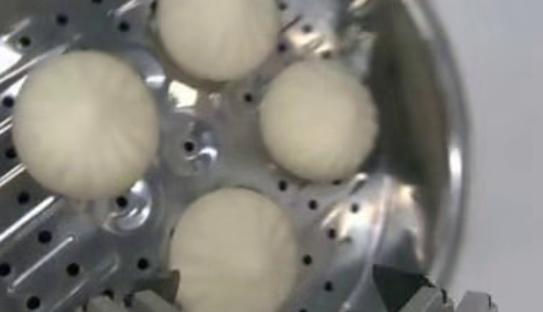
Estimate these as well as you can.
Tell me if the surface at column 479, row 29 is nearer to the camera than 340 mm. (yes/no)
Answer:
No.
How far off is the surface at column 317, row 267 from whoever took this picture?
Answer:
298 mm.
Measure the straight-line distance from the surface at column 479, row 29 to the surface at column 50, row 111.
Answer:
427 mm.
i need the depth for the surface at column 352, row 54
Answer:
321 mm.
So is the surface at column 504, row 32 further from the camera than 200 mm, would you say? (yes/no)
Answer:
Yes.
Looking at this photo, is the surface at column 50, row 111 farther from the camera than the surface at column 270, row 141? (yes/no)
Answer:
No.
